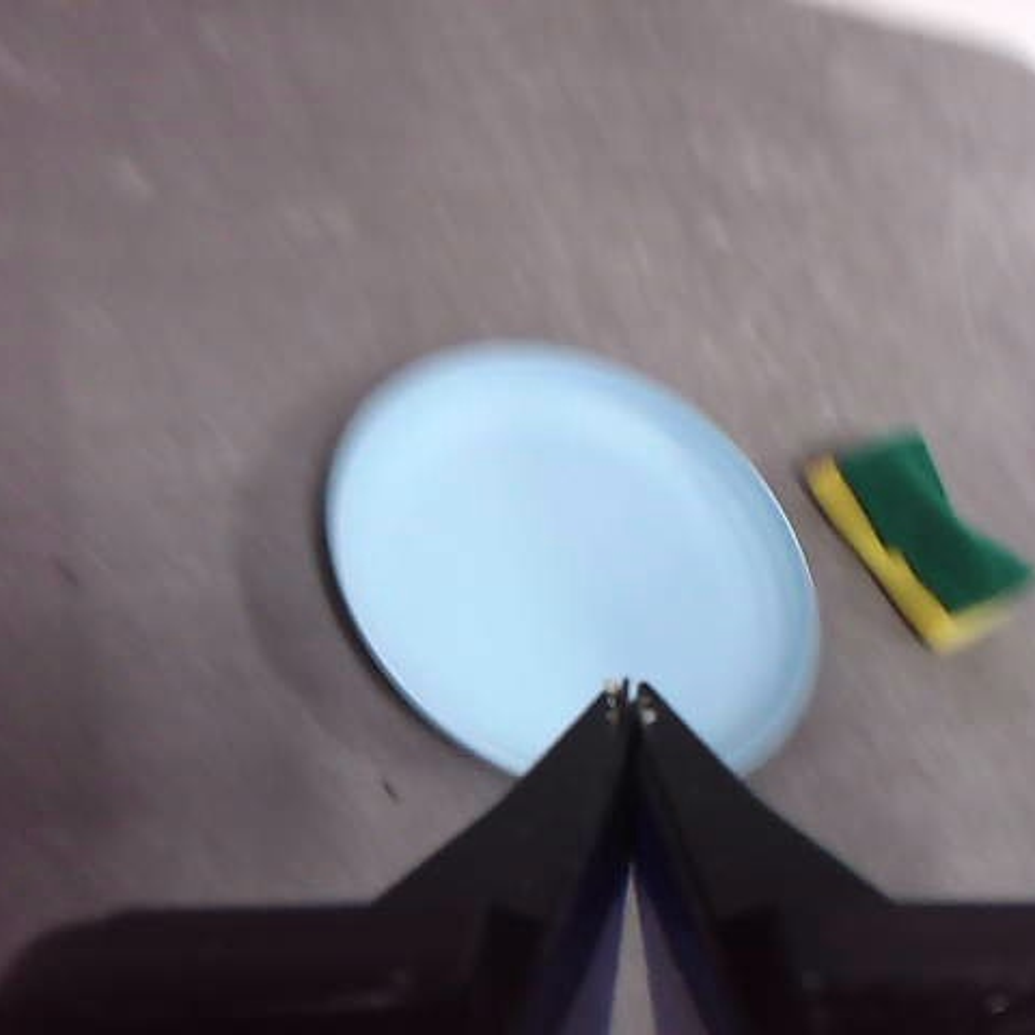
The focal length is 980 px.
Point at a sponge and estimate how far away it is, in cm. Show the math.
Pixel: (923, 540)
Endpoints: (868, 570), (952, 505)
Size in the image = sqrt((952 - 868)^2 + (570 - 505)^2) = 106 px
True size ≈ 4.9 cm
Distance from the camera = focal length * true size / size in the image = 980 * 4.9 / 106 = 45.3 cm
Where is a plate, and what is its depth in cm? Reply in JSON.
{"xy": [570, 548], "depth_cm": 40.1}
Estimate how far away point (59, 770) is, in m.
0.280
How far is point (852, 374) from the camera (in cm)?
57.6
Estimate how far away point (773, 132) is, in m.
0.715
